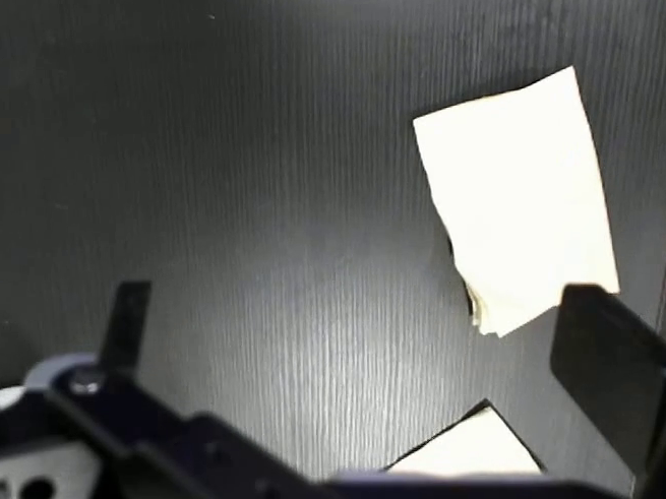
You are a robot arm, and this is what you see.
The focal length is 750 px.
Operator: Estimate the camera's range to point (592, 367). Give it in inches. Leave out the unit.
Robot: 6.1
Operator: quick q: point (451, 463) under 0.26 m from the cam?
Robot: no
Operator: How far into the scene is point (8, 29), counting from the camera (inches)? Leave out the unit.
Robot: 17.3
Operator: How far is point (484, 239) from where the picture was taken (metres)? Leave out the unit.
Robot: 0.540
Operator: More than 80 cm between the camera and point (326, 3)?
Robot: no
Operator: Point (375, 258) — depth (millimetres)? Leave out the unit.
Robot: 538
